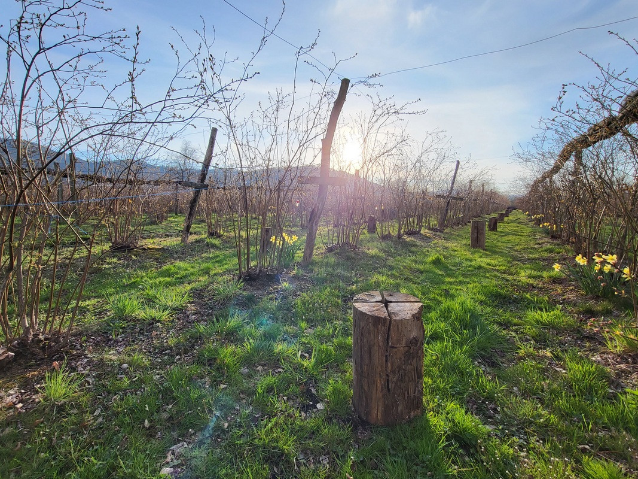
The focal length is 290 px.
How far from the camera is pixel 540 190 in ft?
38.9

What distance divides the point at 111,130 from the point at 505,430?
11.1 feet

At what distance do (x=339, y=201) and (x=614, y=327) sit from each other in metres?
5.34

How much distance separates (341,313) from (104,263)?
4.49 m

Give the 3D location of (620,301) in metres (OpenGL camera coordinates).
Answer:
(3.50, -0.72, -3.54)

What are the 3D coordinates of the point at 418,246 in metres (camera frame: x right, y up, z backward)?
(2.74, -0.21, -8.14)

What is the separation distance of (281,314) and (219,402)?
4.62 ft

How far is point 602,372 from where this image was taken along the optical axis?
2.30 meters

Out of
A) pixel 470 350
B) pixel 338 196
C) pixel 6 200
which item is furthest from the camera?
pixel 338 196

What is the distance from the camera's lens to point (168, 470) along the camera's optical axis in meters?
1.54

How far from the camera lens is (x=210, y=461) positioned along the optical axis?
1601 mm

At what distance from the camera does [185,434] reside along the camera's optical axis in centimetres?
177

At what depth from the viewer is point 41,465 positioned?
4.86ft

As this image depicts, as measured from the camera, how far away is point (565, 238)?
7.76m

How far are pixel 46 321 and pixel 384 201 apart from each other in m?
10.5

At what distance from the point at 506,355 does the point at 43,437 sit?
3489mm

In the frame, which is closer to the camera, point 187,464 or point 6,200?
point 187,464

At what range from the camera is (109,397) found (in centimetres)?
198

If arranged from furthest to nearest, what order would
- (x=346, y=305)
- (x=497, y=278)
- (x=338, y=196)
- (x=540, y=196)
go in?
1. (x=540, y=196)
2. (x=338, y=196)
3. (x=497, y=278)
4. (x=346, y=305)

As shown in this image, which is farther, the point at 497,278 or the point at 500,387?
the point at 497,278

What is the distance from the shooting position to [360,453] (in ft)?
5.56

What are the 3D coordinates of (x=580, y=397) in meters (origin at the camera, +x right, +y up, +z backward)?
(1.80, -1.10, -2.09)

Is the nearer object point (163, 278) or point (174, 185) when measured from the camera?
point (163, 278)
